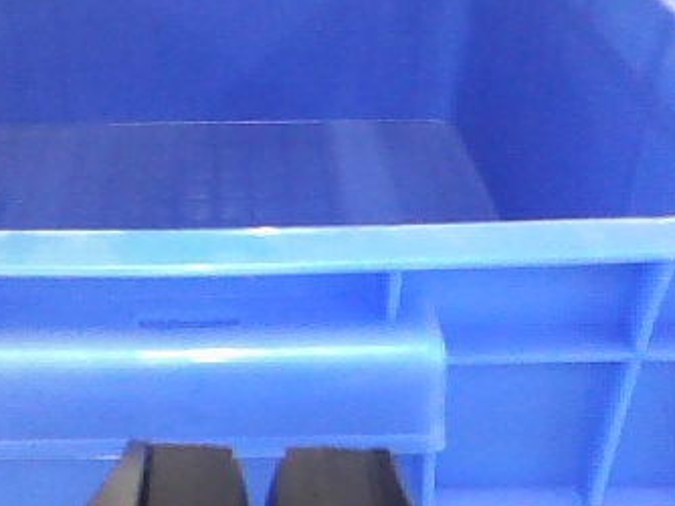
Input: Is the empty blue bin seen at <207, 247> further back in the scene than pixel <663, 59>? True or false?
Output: False
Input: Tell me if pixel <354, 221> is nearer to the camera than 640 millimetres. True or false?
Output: True
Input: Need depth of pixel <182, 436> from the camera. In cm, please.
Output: 20.1 centimetres
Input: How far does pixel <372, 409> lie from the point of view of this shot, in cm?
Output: 20.2 centimetres
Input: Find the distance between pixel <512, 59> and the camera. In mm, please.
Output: 487 millimetres
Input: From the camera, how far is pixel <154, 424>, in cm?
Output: 19.8 centimetres
